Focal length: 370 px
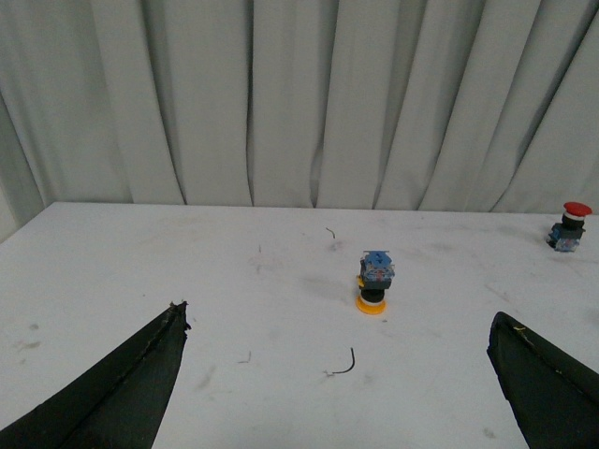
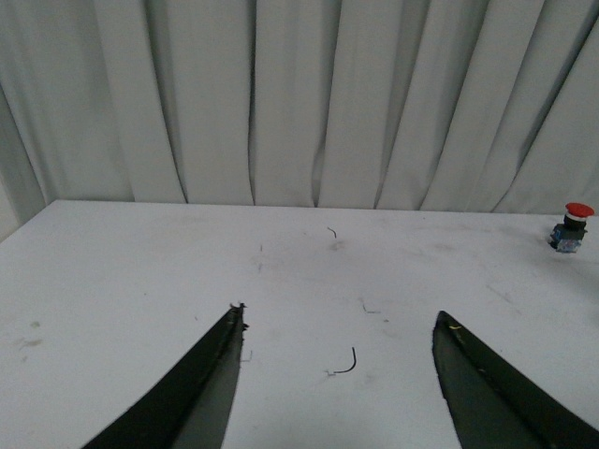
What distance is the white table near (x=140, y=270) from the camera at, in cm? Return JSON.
{"result_cm": 51.9}

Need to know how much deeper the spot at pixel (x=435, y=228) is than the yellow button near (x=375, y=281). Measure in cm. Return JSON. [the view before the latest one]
{"result_cm": 21.4}

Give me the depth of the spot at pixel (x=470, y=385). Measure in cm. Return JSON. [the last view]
{"result_cm": 8.0}

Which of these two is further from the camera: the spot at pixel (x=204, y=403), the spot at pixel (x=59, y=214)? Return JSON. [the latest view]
{"result": "spot at pixel (x=59, y=214)"}

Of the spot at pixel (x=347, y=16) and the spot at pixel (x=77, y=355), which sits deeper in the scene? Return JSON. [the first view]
{"result": "spot at pixel (x=347, y=16)"}

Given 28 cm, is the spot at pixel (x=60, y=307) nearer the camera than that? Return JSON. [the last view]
{"result": false}

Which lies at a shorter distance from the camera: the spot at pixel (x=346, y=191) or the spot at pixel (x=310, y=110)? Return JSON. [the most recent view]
{"result": "spot at pixel (x=310, y=110)"}

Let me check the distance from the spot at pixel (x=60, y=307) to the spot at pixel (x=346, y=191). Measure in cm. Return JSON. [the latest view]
{"result_cm": 46.3}

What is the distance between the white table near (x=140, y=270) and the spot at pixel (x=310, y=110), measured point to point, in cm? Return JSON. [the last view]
{"result_cm": 34.1}

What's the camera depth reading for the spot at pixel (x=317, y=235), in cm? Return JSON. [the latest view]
{"result_cm": 61.6}

